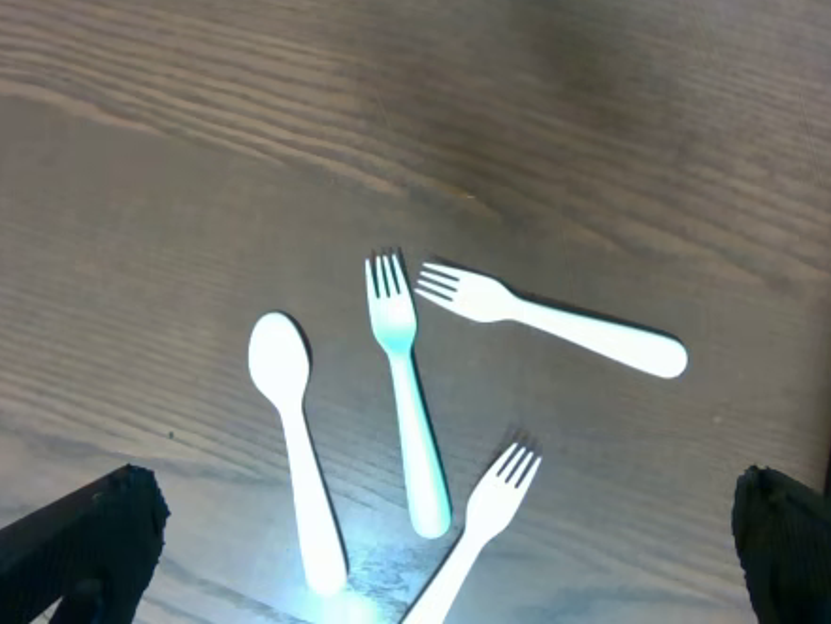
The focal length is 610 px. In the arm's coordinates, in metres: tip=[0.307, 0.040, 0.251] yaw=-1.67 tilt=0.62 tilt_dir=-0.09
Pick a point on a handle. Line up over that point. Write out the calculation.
Handle: at (430, 511)
Going straight down, the gripper lands at: (439, 416)
Offset right in the picture ≈ -0.004 m
Offset up in the picture ≈ -0.053 m
Picture right, in the arm's axes = (cos(yaw), sin(yaw)) = (cos(-1.67), sin(-1.67)) = (-0.099, -0.995)
Picture up, in the arm's axes = (-sin(yaw), cos(yaw)) = (0.995, -0.099)
Move = offset right * picture right + offset up * picture up = -0.004 * (-0.099, -0.995) + (-0.053) * (0.995, -0.099) = (-0.052, 0.009) m
Target = tip + move = (0.307, 0.040) + (-0.052, 0.009) = (0.255, 0.049) m
Length of the move = sqrt((-0.052)^2 + 0.009^2) = 0.053 m
Lined up to begin with (within 0.02 m)? 0.053 >= 0.02, so no
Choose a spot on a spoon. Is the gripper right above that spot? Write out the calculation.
Spoon: at (279, 366)
Going straight down, the gripper lands at: (439, 416)
Offset right in the picture ≈ -0.093 m
Offset up in the picture ≈ 0.026 m
Picture right, in the arm's axes = (cos(yaw), sin(yaw)) = (cos(-1.67), sin(-1.67)) = (-0.099, -0.995)
Picture up, in the arm's axes = (-sin(yaw), cos(yaw)) = (0.995, -0.099)
Move = offset right * picture right + offset up * picture up = -0.093 * (-0.099, -0.995) + 0.026 * (0.995, -0.099) = (0.035, 0.090) m
Target = tip + move = (0.307, 0.040) + (0.035, 0.090) = (0.342, 0.130) m
Length of the move = sqrt(0.035^2 + 0.090^2) = 0.097 m
Lined up (within 0.02 m)? 0.097 >= 0.02, so no
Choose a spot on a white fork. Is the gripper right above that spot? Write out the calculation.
White fork: at (456, 287)
Going straight down, the gripper lands at: (439, 416)
Offset right in the picture ≈ 0.009 m
Offset up in the picture ≈ 0.074 m
Picture right, in the arm's axes = (cos(yaw), sin(yaw)) = (cos(-1.67), sin(-1.67)) = (-0.099, -0.995)
Picture up, in the arm's axes = (-sin(yaw), cos(yaw)) = (0.995, -0.099)
Move = offset right * picture right + offset up * picture up = 0.009 * (-0.099, -0.995) + 0.074 * (0.995, -0.099) = (0.073, -0.016) m
Target = tip + move = (0.307, 0.040) + (0.073, -0.016) = (0.380, 0.024) m
Length of the move = sqrt(0.073^2 + (-0.016)^2) = 0.075 m
Lined up (within 0.02 m)? 0.075 >= 0.02, so no
